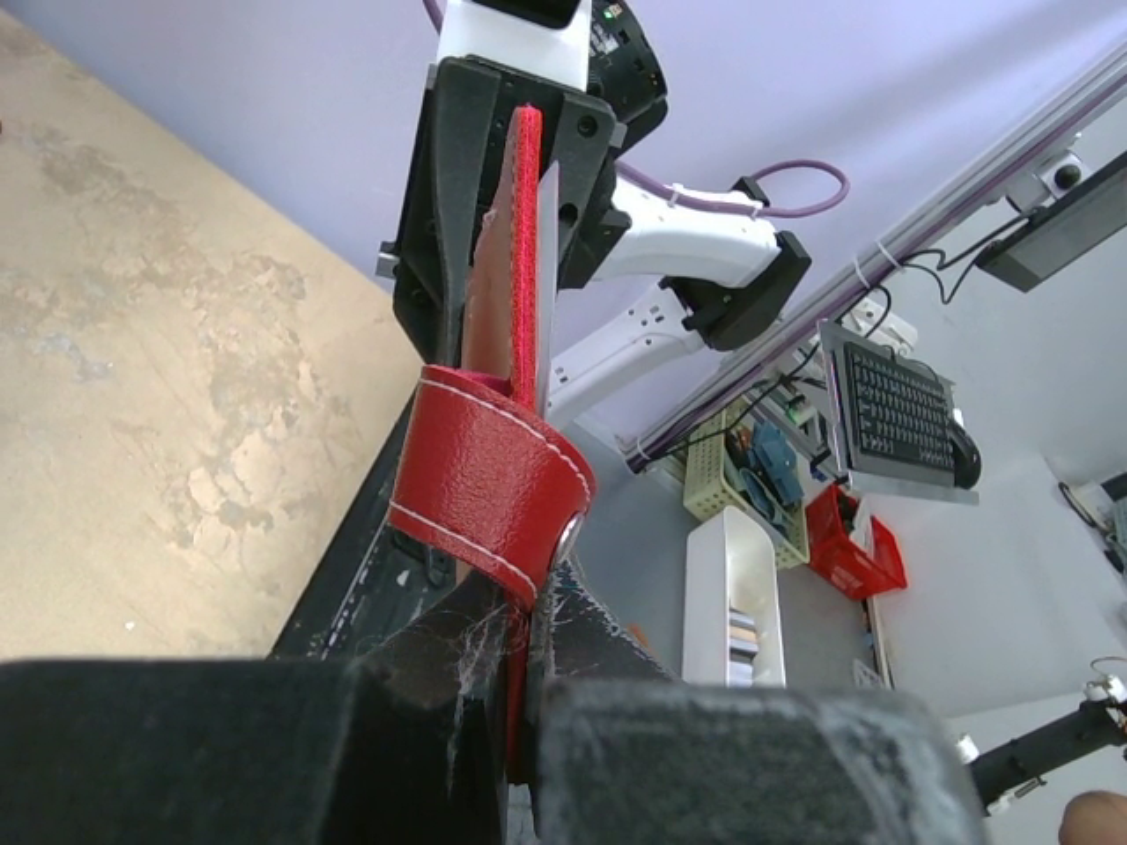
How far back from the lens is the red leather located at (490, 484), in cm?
about 8.6cm
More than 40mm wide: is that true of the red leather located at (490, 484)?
no
